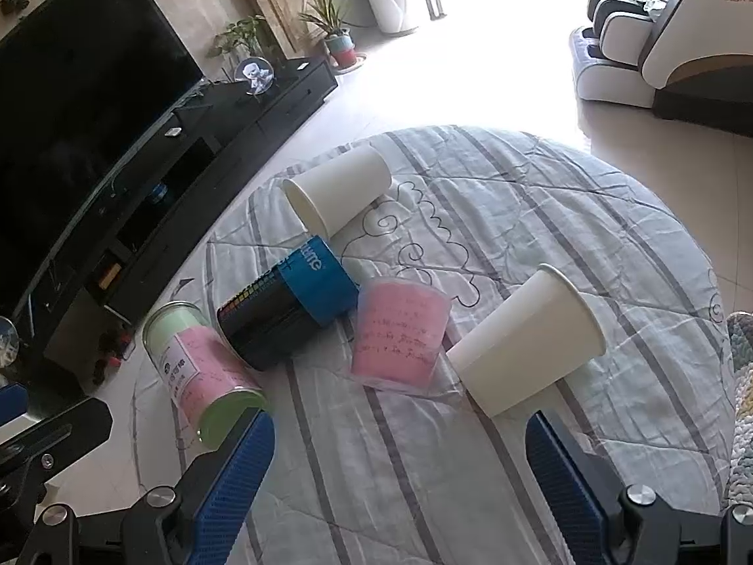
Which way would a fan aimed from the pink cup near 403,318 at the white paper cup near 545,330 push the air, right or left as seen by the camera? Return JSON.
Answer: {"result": "right"}
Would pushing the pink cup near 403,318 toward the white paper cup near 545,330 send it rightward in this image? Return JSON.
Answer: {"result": "yes"}
